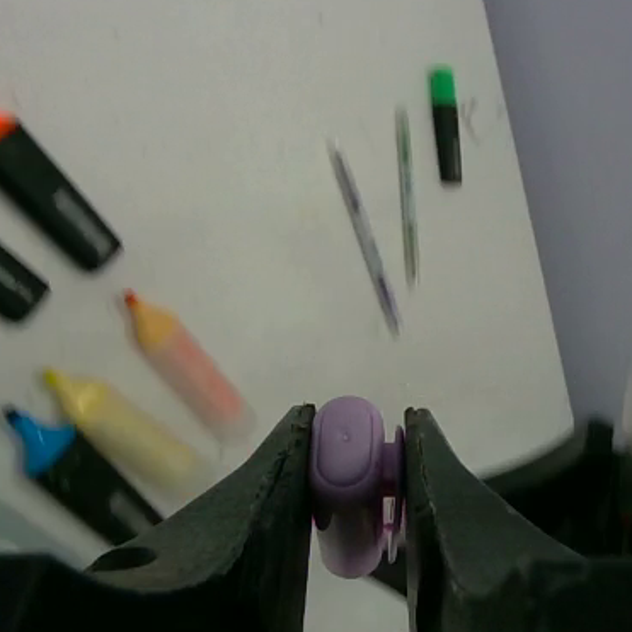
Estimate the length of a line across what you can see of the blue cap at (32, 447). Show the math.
Actual size ≈ 2.1 cm
Edge pixels: (25, 472), (40, 423)
Size in pixels = √((40 − 25)² + (472 − 423)²) = 51 px
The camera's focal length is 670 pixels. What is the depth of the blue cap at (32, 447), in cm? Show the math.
Distance from the camera = focal length × actual size / size in pixels = 670 × 2.1 / 51 = 27.6 cm
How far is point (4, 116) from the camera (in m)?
0.297
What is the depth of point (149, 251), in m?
0.348
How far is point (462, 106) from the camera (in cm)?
64.2
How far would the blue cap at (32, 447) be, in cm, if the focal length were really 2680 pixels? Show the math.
Distance from the camera = focal length × actual size / size in pixels = 2680 × 2.1 / 51 = 110.4 cm
